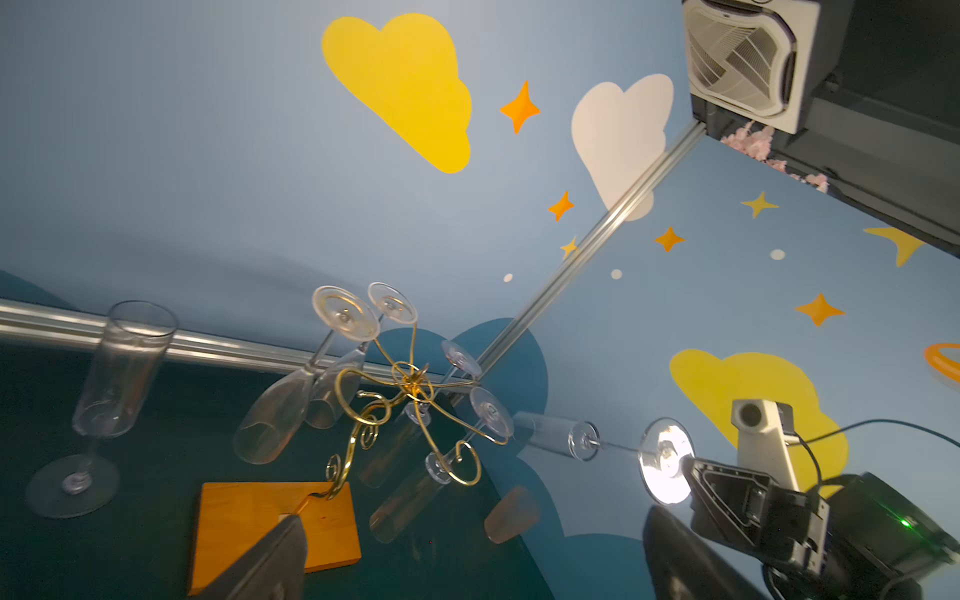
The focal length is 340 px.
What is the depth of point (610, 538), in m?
0.735
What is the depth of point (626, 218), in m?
0.835
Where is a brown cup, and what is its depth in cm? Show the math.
Location: (511, 515)
Opposite edges: (489, 539), (534, 496)
Apparent size = sqrt((534 - 489)^2 + (539 - 496)^2) = 62 px
Physical size: about 13.0 cm
Distance = focal length * physical size / apparent size = 340 * 13.0 / 62 = 71.3 cm
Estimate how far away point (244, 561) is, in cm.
7.8
